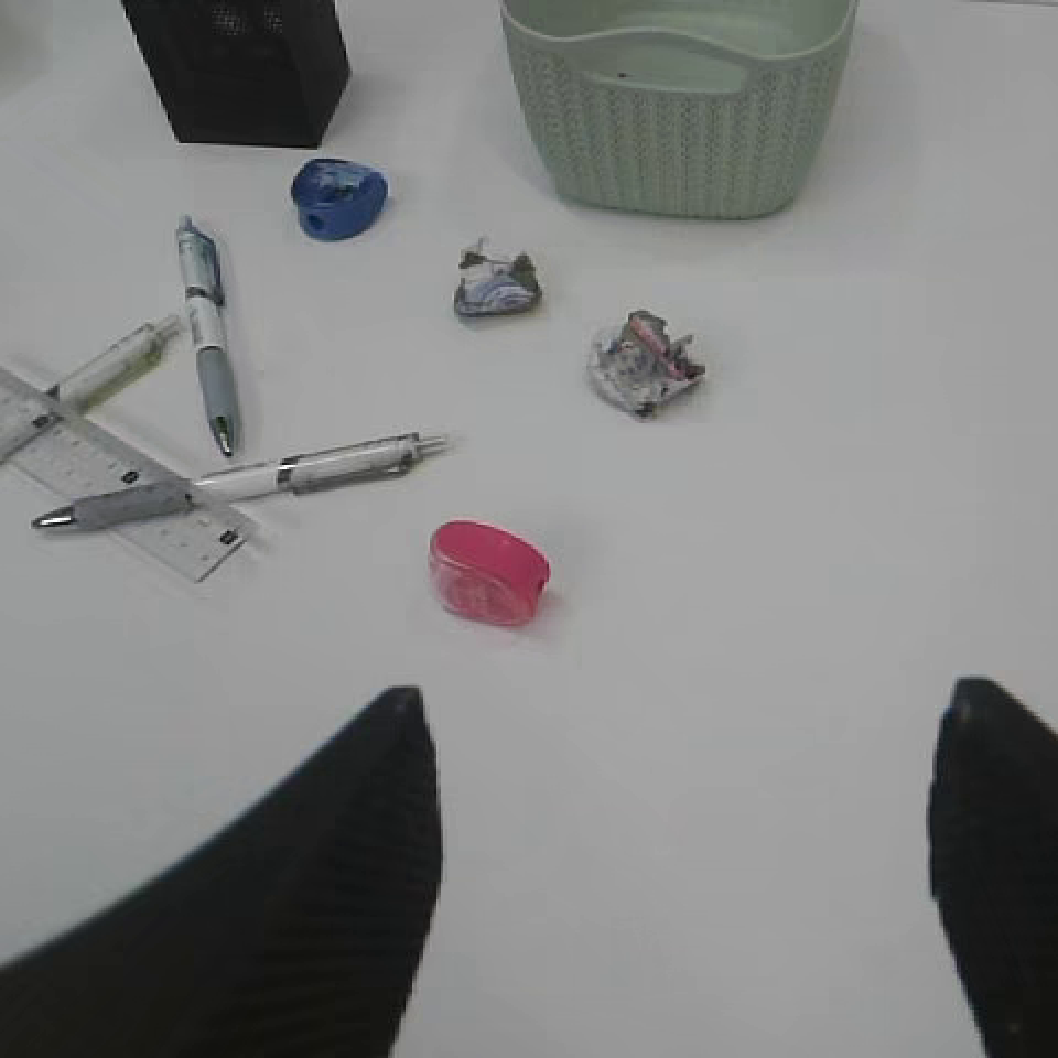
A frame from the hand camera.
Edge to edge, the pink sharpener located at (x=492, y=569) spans 4.0cm.
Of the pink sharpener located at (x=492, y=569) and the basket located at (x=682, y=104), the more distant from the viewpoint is the basket.
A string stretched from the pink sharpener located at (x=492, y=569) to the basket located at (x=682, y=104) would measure 23.9cm.
